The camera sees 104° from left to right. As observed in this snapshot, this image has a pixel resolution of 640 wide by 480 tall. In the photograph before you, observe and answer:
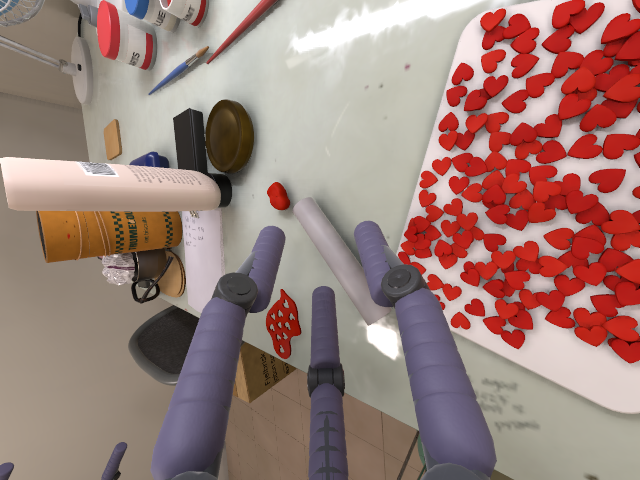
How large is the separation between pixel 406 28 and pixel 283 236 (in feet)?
0.56

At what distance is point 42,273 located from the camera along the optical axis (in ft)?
4.13

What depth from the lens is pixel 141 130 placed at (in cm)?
50.4

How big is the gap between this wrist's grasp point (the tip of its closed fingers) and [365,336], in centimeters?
12.6

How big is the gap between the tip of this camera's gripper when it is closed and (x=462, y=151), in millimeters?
116

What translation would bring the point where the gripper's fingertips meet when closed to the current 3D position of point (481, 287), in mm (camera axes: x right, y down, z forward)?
(102, 15, 29)

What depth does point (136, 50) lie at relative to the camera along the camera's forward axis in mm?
400

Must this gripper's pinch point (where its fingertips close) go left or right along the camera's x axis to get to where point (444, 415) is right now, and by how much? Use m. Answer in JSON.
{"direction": "right", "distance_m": 0.025}

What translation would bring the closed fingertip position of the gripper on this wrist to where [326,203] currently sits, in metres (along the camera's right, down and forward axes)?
(0.005, -0.049, 0.105)

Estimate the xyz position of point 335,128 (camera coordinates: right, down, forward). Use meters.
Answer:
(0.014, -0.098, 0.219)

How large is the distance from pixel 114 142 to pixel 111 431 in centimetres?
182.9

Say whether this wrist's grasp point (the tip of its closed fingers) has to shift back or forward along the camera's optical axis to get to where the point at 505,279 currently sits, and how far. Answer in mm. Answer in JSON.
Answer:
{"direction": "forward", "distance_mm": 19}

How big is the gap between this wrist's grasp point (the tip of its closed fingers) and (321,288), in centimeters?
2.3

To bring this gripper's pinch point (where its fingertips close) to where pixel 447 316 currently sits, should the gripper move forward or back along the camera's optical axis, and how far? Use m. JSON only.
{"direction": "forward", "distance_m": 0.044}

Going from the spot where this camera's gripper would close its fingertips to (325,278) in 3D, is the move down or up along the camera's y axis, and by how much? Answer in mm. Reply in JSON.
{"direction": "down", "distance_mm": 23}

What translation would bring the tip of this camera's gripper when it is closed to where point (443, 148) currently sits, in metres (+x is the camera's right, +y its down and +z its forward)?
(0.080, -0.075, 0.033)

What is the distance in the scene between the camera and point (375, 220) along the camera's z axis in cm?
20.5

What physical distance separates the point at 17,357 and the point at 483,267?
1.97m

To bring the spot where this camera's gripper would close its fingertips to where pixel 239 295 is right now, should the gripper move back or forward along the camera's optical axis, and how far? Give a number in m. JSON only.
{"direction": "back", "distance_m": 0.048}

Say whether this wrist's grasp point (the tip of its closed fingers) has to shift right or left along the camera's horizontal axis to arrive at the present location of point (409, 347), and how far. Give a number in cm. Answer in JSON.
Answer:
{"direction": "right", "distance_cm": 2.3}
